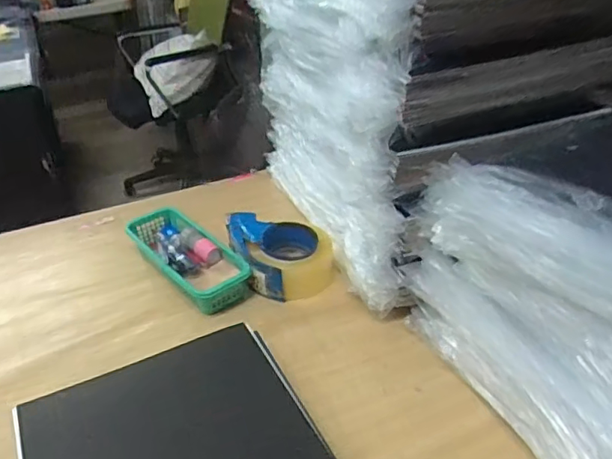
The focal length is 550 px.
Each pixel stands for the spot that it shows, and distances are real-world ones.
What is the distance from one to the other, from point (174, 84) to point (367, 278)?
218.4 cm

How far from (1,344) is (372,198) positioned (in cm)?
52.0

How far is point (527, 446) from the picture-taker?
0.533 metres

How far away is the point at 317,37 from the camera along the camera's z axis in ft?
2.118

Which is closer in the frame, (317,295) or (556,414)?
(556,414)

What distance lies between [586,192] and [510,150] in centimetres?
15.3

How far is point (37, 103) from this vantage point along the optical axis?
88.48 inches

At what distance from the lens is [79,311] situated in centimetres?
71.3

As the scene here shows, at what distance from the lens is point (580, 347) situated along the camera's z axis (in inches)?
16.42

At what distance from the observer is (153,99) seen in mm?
2652

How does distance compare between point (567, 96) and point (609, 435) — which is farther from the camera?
point (567, 96)

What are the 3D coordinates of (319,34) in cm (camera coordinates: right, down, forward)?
(1.4, -22.2, 64.0)

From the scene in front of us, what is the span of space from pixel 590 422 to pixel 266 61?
68.5 centimetres

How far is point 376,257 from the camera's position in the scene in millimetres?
647

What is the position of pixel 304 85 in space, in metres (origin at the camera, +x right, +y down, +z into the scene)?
(-0.003, -0.193, 0.750)

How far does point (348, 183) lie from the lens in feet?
2.142

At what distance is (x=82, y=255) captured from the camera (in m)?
0.823

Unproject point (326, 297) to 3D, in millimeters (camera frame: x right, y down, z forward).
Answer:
(28, 94, 763)

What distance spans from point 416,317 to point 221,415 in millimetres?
275

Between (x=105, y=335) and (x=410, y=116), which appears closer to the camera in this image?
(x=410, y=116)

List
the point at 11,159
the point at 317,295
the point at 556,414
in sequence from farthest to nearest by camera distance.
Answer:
the point at 11,159 > the point at 317,295 > the point at 556,414

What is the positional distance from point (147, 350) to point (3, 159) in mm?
1951

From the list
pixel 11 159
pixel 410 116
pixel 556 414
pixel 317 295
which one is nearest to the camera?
pixel 556 414
